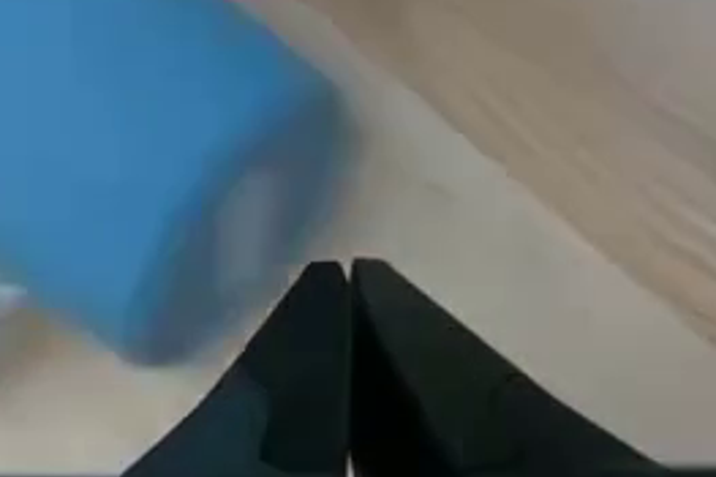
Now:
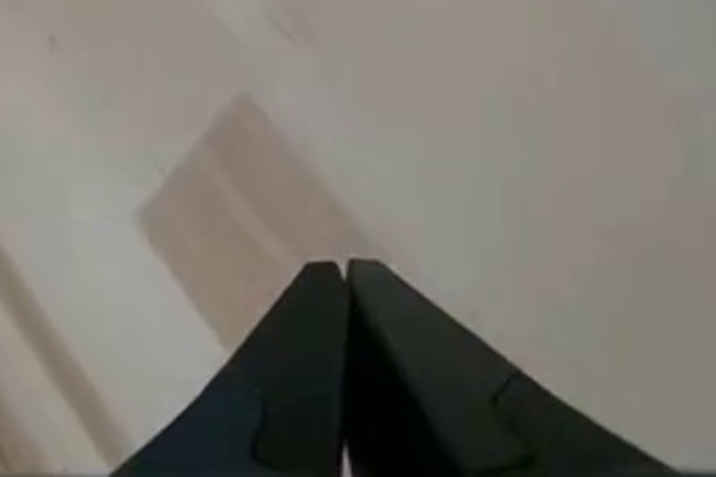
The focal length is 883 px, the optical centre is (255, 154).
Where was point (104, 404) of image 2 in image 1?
out of view
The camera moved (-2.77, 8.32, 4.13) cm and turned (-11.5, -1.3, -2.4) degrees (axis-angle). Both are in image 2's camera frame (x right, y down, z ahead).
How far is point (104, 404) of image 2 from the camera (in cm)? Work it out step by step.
In image 1: out of view, so can't triangulate
Estimated depth ~ 18.4 cm
